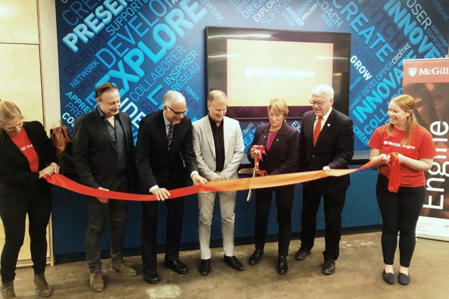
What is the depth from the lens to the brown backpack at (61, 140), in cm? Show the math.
Edges: (60, 119), (58, 157)
True span across the view ≈ 32.2 cm
Span in the image = √((60 - 58)² + (157 - 119)²) = 38 px
Focal length ≈ 350 px
Distance = focal length · true span / span in the image = 350 · 32.2 / 38 = 296.6 cm
